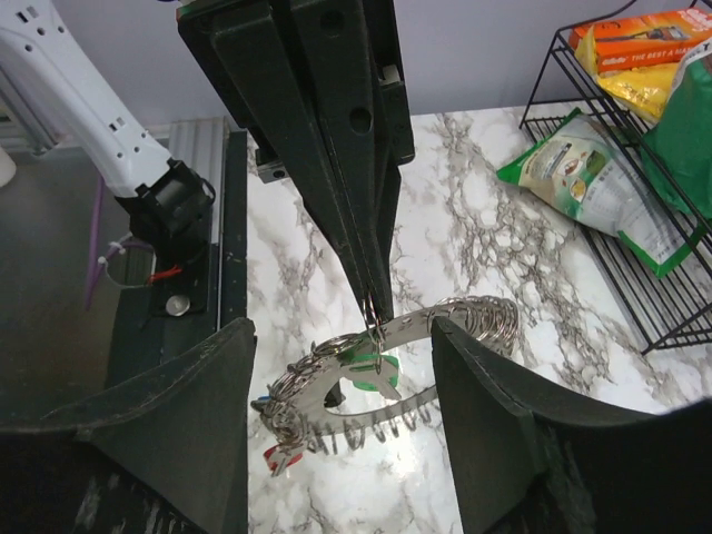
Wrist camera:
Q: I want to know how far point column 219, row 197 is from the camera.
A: 26.3 inches
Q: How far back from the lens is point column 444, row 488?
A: 17.4 inches
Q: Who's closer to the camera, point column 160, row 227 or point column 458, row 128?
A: Point column 160, row 227
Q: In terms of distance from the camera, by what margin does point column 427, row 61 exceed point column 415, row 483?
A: 11.3 inches
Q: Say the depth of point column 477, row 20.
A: 27.0 inches
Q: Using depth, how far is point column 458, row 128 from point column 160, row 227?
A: 20.3 inches
